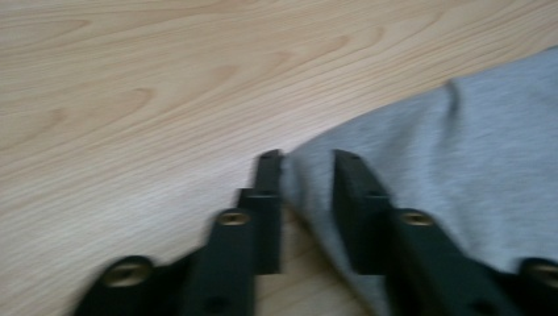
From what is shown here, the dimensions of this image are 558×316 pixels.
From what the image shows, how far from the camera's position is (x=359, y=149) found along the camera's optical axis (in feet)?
0.482

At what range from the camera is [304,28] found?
0.198 meters

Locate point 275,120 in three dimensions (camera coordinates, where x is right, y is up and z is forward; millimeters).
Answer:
(-2, 21, 159)

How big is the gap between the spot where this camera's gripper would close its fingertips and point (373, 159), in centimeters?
4.9

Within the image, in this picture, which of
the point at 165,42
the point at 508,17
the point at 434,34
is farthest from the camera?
the point at 508,17

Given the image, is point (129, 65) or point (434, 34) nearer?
point (129, 65)

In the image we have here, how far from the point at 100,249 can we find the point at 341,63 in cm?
16.7

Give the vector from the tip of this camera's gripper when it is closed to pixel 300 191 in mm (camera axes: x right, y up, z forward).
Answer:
(-1, -6, 4)

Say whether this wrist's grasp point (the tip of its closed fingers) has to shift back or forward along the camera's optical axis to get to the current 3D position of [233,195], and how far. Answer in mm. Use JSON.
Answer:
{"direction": "forward", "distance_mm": 22}

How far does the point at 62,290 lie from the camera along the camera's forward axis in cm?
10.8

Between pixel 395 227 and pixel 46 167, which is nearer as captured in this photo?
pixel 395 227

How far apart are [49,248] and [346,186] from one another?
119 mm

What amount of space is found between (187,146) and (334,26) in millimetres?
137

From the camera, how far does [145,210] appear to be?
4.96 inches

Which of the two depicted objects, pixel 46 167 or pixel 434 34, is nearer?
pixel 46 167

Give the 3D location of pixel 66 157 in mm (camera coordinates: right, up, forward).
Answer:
(-99, 0, 131)

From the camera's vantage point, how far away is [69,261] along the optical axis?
0.113 m

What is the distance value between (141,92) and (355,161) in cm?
12.1

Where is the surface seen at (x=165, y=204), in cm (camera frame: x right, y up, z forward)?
(-5.1, -2.1, 12.8)

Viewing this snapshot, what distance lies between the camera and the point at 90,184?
127 millimetres

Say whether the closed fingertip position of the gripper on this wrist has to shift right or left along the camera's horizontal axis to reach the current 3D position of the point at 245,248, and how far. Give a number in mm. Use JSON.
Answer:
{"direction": "left", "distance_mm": 17}

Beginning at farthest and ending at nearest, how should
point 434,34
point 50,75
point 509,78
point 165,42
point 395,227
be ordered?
point 434,34 → point 509,78 → point 165,42 → point 50,75 → point 395,227

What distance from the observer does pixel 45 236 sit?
11.5cm

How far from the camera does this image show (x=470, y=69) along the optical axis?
20.6 centimetres

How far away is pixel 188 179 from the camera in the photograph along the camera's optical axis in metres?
0.135

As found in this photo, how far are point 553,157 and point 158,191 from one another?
0.222 metres

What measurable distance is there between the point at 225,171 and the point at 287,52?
0.093 meters
